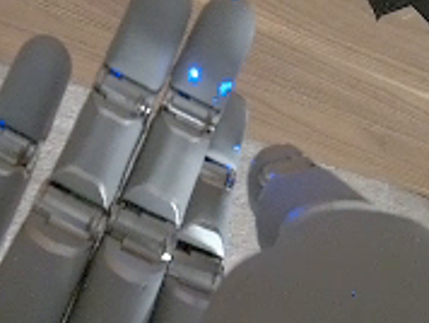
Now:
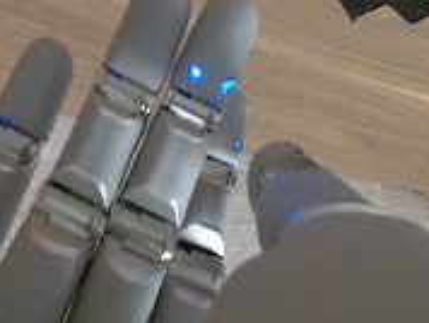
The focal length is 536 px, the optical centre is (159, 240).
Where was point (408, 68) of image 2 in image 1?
[425, 71]
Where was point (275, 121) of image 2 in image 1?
[294, 113]
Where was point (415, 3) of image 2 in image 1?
out of view
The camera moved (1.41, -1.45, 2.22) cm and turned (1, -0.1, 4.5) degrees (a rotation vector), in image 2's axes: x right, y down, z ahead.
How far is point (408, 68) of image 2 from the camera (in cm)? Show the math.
Same point in image 1: (425, 71)
Lens distortion: small, but non-square pixels can throw off triangulation
Depth by eye ≈ 47.9 cm
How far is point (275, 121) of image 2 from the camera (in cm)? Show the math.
Same point in image 1: (294, 113)
Lens distortion: small, but non-square pixels can throw off triangulation
Depth by eye ≈ 56.2 cm
